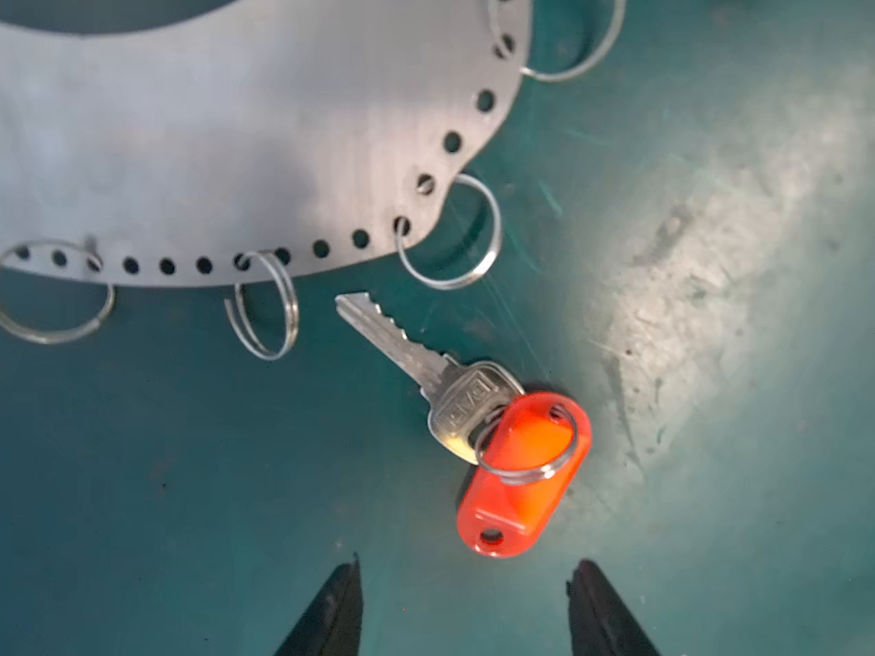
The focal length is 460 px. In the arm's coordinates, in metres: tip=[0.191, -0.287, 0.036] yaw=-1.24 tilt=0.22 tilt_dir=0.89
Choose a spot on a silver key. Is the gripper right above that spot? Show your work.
Silver key: at (469, 393)
Going straight down, the gripper lands at: (468, 511)
Gap right in the picture ≈ 0.000 m
Gap up in the picture ≈ 0.028 m
Picture right, in the arm's axes = (cos(yaw), sin(yaw)) = (cos(-1.24), sin(-1.24)) = (0.325, -0.946)
Picture up, in the arm's axes = (-sin(yaw), cos(yaw)) = (0.946, 0.325)
Move = gap right * picture right + gap up * picture up = 0.000 * (0.325, -0.946) + 0.028 * (0.946, 0.325) = (0.026, 0.009) m
Goal = tip + move = (0.191, -0.287) + (0.026, 0.009) = (0.217, -0.278) m
Length of the move = sqrt(0.026^2 + 0.009^2) = 0.028 m
Lined up (within 0.02 m)? 0.028 >= 0.02, so no
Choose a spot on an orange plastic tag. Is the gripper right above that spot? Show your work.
Orange plastic tag: at (506, 513)
Going straight down, the gripper lands at: (468, 511)
Gap right in the picture ≈ 0.010 m
Gap up in the picture ≈ 0.001 m
Picture right, in the arm's axes = (cos(yaw), sin(yaw)) = (cos(-1.24), sin(-1.24)) = (0.325, -0.946)
Picture up, in the arm's axes = (-sin(yaw), cos(yaw)) = (0.946, 0.325)
Move = gap right * picture right + gap up * picture up = 0.010 * (0.325, -0.946) + 0.001 * (0.946, 0.325) = (0.004, -0.009) m
Goal = tip + move = (0.191, -0.287) + (0.004, -0.009) = (0.195, -0.296) m
Length of the move = sqrt(0.004^2 + (-0.009)^2) = 0.010 m
Lined up (within 0.02 m)? 0.010 < 0.02, so yes
